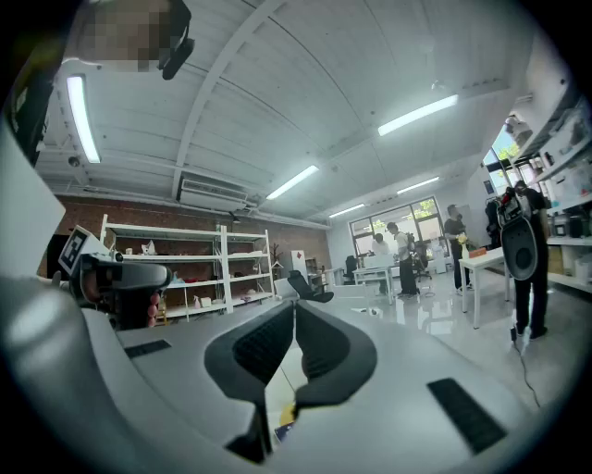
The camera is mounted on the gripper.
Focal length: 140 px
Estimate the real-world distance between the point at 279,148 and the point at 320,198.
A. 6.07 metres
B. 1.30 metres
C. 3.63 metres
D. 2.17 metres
D.
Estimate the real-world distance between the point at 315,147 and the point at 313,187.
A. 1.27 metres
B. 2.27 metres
A.
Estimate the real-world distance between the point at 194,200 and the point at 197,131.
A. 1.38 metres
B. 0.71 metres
A.
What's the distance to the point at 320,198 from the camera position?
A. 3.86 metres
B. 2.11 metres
A.
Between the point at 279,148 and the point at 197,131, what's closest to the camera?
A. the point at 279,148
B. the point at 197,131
B.
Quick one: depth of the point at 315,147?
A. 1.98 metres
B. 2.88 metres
A.
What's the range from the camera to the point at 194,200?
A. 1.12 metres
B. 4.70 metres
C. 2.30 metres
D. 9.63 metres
C.
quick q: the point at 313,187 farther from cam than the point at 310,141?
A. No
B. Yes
B.
